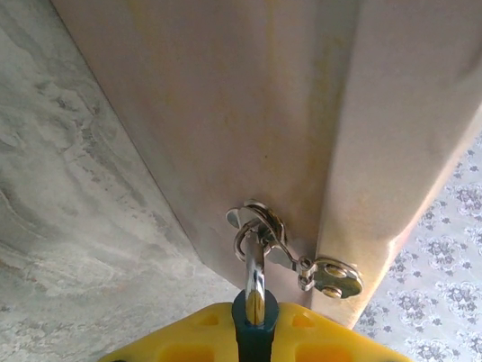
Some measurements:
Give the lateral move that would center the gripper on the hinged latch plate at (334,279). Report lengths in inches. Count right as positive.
0.7
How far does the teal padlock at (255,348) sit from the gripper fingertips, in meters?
0.020
